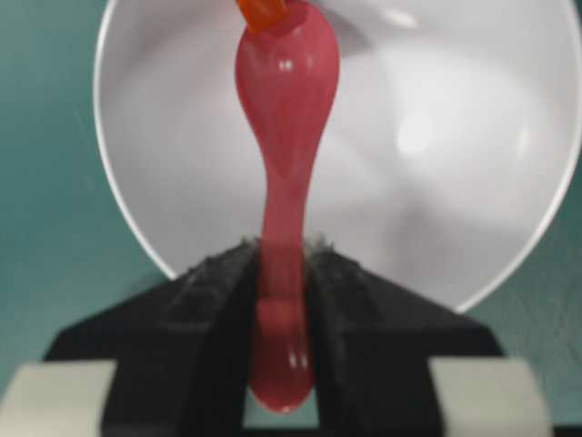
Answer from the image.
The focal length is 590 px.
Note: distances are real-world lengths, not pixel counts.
distance point (393, 200) to point (470, 198) ... 0.032 m
distance point (205, 195) to point (96, 116) ... 0.053 m
distance point (573, 154) to point (326, 231) ... 0.095 m
depth at point (470, 198) ... 0.211 m
point (393, 200) camera depth ... 0.233 m
point (96, 116) depth (from camera) ... 0.193 m
point (326, 231) depth from viewpoint ... 0.235 m
